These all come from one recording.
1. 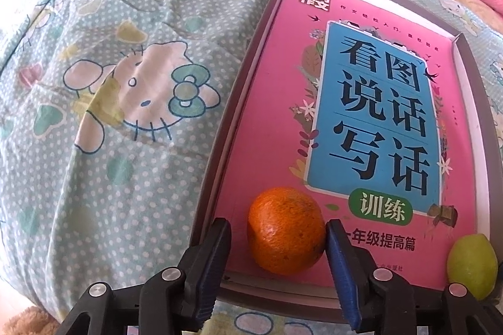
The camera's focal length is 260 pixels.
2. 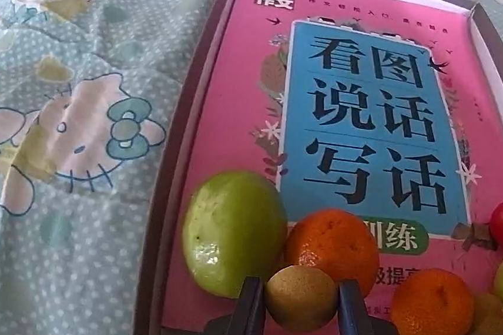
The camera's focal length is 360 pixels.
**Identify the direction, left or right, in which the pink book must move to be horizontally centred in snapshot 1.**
Left

